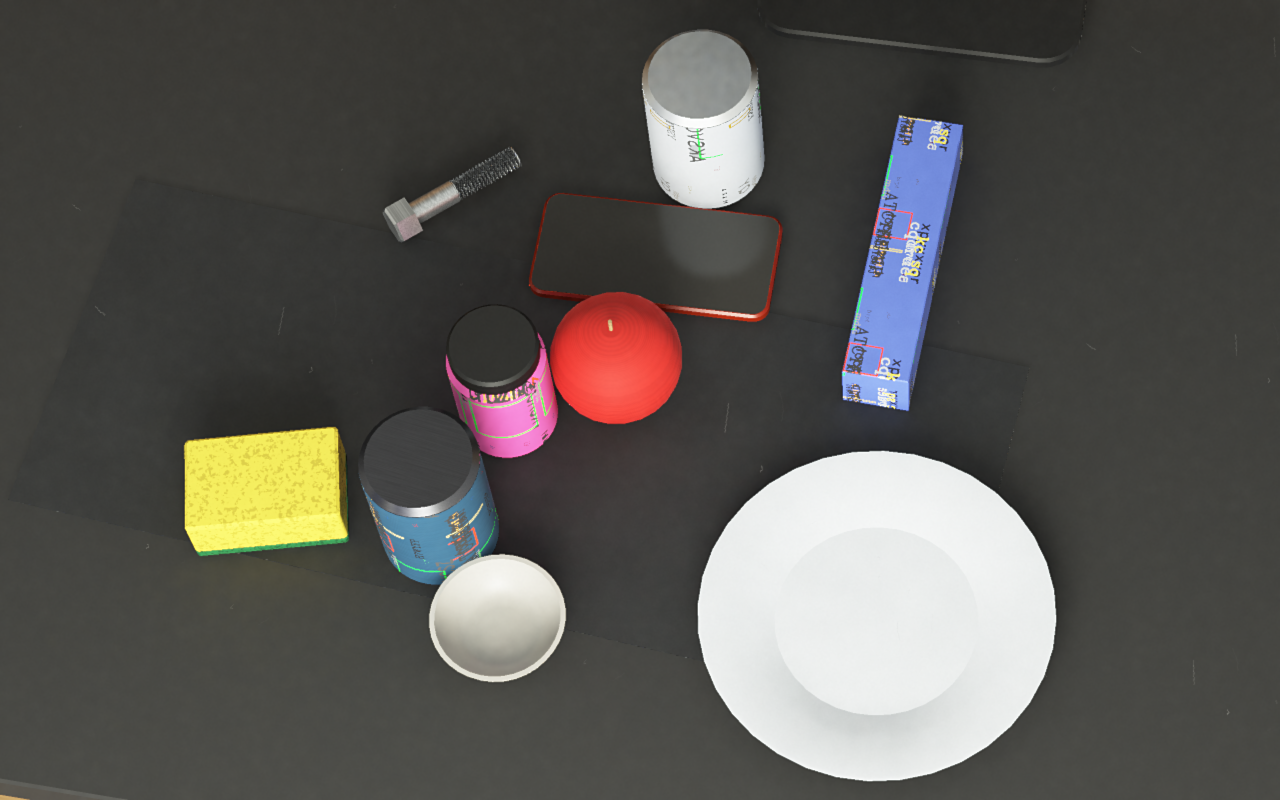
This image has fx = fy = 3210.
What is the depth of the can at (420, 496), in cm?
192.6
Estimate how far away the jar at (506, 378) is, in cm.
196.5
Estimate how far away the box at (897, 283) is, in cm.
218.1
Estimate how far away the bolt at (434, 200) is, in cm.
217.7
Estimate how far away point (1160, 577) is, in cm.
198.1
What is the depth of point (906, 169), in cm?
207.7
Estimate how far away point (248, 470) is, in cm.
201.4
